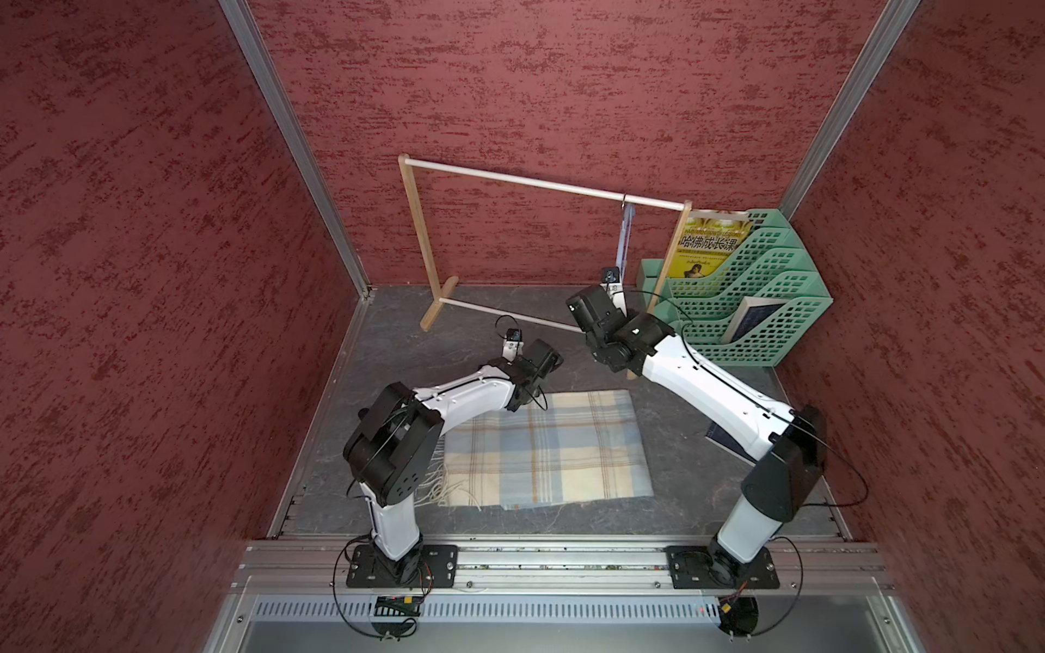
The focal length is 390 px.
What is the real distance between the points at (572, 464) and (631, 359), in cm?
39.3
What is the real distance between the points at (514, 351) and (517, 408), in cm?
14.3
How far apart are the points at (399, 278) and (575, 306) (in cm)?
79.6
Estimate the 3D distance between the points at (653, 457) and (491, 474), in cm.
36.8
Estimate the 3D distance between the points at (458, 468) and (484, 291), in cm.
55.8
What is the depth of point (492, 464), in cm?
86.0
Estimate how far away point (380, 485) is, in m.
0.475
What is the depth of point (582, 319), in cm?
62.9
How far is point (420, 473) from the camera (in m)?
0.504
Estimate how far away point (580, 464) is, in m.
0.864
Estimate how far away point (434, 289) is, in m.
1.130
